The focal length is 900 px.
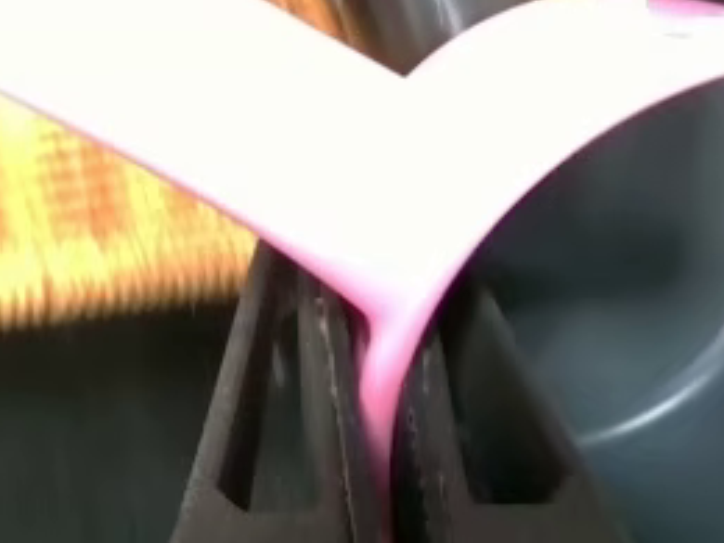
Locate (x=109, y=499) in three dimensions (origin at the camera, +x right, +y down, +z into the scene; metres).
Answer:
(-0.066, 0.060, 0.232)

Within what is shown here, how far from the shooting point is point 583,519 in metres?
0.08

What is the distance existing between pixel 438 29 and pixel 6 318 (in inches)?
5.14

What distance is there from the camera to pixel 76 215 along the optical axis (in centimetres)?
22.6

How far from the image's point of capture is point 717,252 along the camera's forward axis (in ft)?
0.48

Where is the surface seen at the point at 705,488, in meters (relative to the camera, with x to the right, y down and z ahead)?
(0.052, 0.033, 0.142)

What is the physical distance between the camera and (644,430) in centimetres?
15.1

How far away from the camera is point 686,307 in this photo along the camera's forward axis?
0.15 metres

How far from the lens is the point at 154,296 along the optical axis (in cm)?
23.8

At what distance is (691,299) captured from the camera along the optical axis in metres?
0.15

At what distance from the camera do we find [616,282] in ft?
0.49

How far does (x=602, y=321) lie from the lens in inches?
5.89

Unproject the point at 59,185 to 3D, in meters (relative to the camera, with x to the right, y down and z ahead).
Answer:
(-0.078, -0.022, 0.225)
